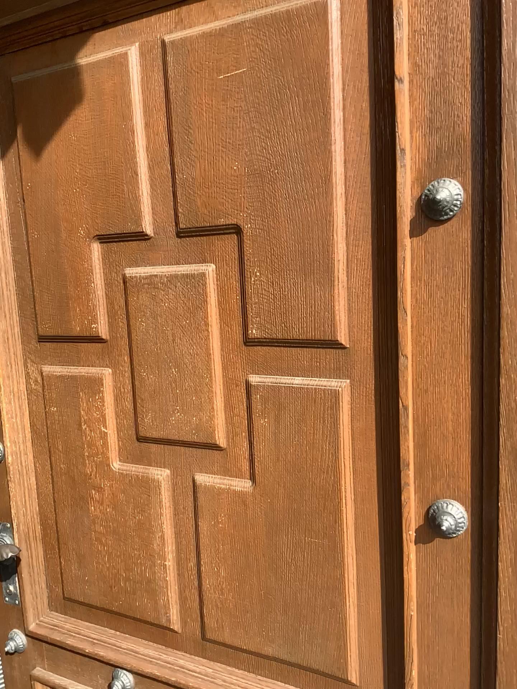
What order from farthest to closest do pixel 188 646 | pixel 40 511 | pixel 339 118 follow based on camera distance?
1. pixel 40 511
2. pixel 188 646
3. pixel 339 118

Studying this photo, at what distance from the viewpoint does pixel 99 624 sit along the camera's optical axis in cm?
138

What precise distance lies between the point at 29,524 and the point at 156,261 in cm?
78

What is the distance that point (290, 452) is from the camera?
3.55ft

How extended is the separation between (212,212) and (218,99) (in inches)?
8.0

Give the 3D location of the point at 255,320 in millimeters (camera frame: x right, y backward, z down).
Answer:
(-3, -1085, -31)

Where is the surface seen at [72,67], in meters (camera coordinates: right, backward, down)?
(-0.39, -1.20, -0.56)

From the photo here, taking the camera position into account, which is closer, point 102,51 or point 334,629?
point 334,629

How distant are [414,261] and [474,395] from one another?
23 cm

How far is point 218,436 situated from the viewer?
1.16 meters

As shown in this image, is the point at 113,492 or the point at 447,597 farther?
the point at 113,492

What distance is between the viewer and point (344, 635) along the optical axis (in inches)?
42.8

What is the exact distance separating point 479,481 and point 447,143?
535 mm

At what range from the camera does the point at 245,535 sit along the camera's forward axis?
1156 mm

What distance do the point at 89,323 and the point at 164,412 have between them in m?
0.27

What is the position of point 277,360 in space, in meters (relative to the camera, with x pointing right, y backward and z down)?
(0.04, -1.08, 0.04)

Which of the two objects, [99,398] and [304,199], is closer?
[304,199]

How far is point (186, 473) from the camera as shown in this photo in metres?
1.22

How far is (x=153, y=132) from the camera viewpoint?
1.12 metres

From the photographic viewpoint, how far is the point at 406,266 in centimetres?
94

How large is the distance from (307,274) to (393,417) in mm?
290

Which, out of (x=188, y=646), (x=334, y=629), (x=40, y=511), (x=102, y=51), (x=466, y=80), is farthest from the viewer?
(x=40, y=511)

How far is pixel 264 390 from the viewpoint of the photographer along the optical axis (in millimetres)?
1097
